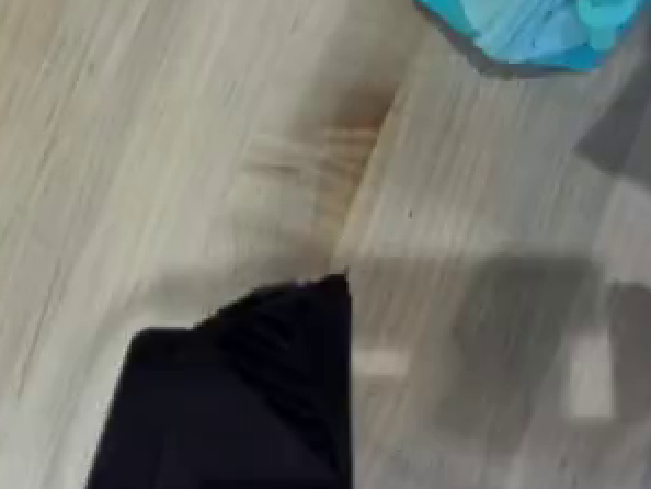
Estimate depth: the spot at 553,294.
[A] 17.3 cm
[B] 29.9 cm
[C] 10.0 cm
[B]
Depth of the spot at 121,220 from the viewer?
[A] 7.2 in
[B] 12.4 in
[B]
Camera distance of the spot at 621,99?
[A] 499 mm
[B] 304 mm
[B]
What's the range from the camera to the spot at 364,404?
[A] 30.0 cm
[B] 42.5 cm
[A]
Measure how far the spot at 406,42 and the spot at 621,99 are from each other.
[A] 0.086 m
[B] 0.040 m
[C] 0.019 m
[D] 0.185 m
[A]
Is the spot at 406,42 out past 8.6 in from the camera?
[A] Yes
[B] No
[A]
